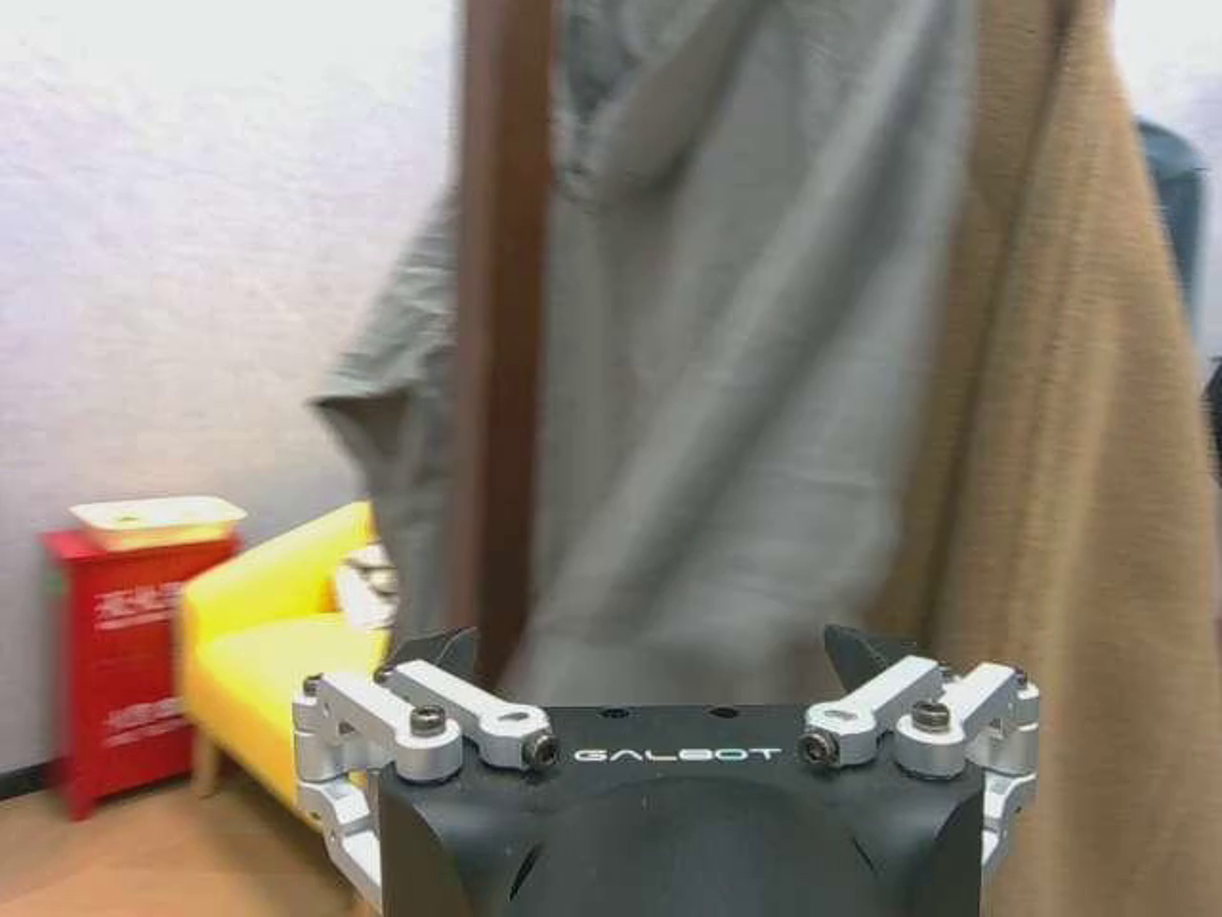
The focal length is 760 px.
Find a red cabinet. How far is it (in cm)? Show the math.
Location: (113, 667)
Edge pixels: (141, 549), (141, 784)
Size in pixels = 784 - 549 = 235 px
True size ≈ 53.3 cm
Depth = focal length × true size / size in pixels = 760 × 53.3 / 235 = 172.4 cm
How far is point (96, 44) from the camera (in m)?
1.555
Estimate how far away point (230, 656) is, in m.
1.574
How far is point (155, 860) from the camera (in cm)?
147.5
